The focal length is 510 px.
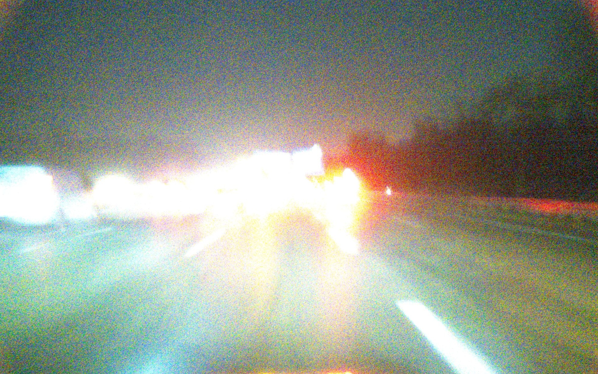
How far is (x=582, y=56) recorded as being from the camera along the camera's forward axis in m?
24.4

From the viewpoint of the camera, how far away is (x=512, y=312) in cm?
648

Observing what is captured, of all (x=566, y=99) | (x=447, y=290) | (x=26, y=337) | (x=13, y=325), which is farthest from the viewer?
(x=566, y=99)

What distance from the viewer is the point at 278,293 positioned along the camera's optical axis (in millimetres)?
7300

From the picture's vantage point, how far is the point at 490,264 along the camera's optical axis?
10.2m

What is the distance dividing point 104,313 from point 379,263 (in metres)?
5.72

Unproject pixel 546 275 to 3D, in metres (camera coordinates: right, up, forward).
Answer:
(4.27, -1.45, 8.78)

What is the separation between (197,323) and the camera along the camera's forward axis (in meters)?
5.81

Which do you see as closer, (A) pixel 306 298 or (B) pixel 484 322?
(B) pixel 484 322

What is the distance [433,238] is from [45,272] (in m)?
10.1

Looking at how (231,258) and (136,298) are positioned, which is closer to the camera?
(136,298)

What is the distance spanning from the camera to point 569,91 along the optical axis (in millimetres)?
27202

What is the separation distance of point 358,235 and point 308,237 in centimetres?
159

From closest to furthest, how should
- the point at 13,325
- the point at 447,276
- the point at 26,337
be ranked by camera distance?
the point at 26,337 < the point at 13,325 < the point at 447,276

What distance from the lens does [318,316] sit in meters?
6.11

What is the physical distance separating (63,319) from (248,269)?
3915mm

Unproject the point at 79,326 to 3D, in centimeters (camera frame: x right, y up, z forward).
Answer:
(-238, -145, 558)

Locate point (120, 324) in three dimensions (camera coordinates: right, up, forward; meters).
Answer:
(-1.97, -1.44, 5.64)

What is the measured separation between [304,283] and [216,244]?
5.30m

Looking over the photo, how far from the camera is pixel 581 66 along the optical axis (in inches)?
990

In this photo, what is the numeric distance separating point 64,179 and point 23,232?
273 centimetres

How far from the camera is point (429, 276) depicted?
29.0ft

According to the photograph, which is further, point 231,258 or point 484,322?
point 231,258
